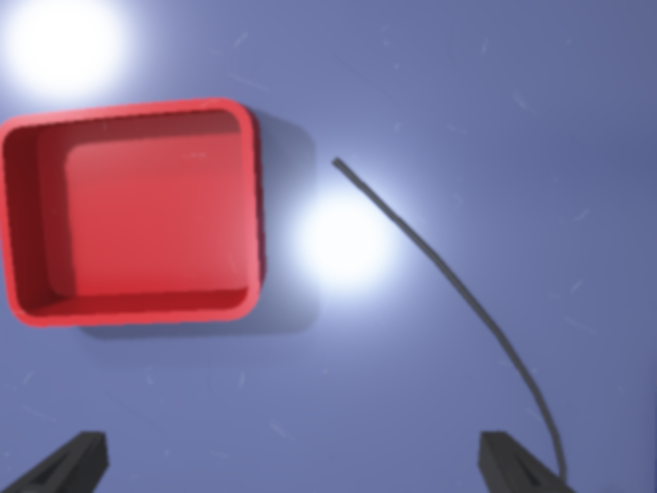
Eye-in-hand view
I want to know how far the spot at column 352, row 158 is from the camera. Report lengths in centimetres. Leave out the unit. 39.8
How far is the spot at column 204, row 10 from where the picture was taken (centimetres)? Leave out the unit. 38.4
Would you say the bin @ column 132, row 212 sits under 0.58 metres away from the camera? yes
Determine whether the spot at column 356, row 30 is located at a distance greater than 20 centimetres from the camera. yes
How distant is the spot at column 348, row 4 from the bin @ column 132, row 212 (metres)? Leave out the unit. 0.160
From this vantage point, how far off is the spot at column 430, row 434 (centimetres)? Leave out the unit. 42.2
